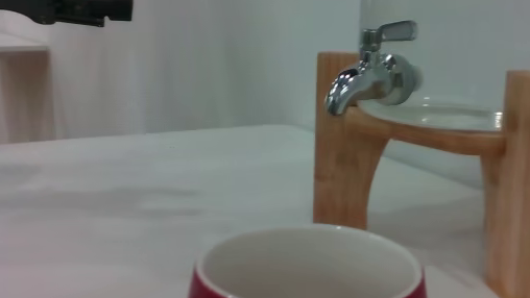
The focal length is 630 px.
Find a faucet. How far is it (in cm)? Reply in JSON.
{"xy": [383, 77], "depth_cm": 41.0}
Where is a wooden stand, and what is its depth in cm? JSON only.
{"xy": [351, 142], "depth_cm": 49.7}
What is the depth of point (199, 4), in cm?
121.1
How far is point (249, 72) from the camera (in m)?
1.072
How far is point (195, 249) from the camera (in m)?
0.485
